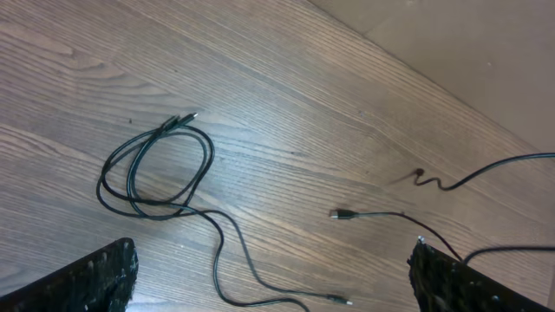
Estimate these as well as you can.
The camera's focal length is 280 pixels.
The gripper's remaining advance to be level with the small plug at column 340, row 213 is 13.5 in.
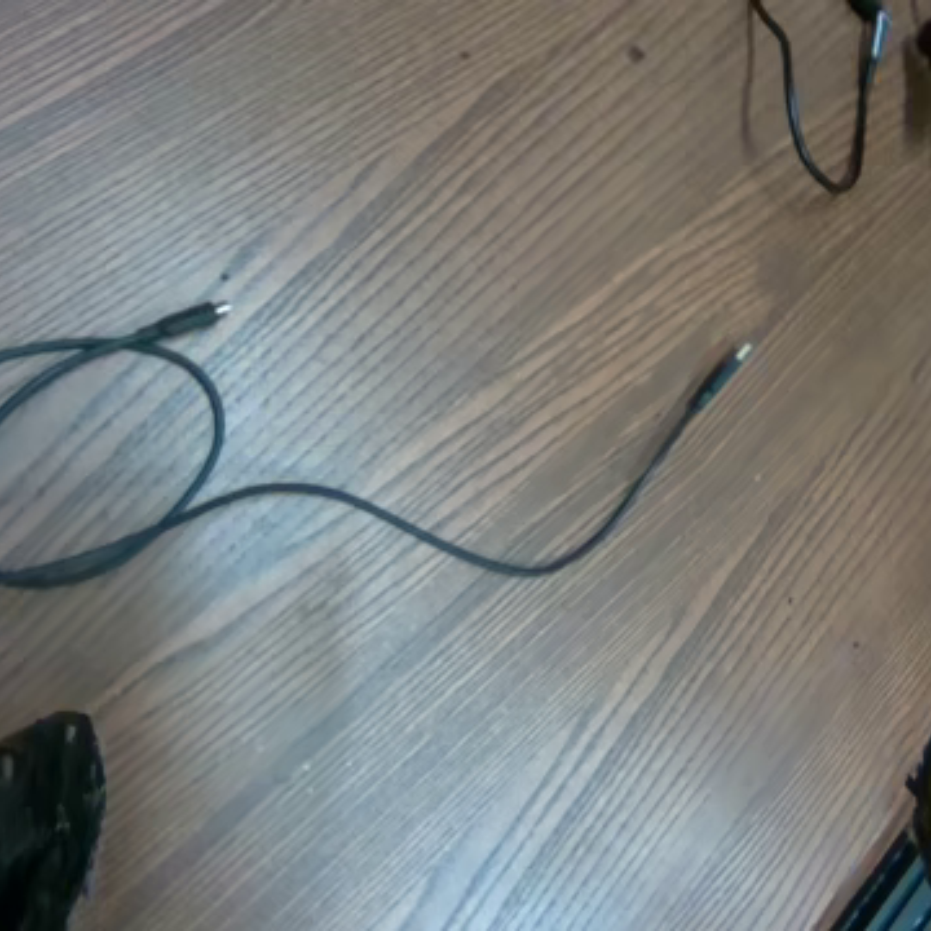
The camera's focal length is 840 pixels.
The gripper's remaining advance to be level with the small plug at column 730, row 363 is 15.3 in.
